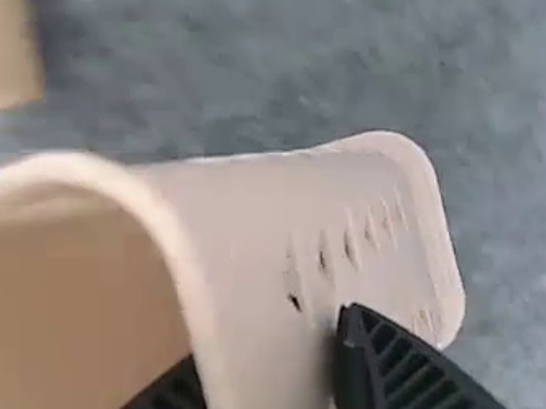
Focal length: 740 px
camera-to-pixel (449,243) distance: 295 millimetres
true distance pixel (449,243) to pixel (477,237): 13 millimetres
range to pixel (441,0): 307 millimetres
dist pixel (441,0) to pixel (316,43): 56 millimetres
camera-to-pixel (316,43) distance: 309 millimetres
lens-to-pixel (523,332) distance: 294 millimetres
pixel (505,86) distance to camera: 302 millimetres
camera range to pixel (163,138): 309 millimetres
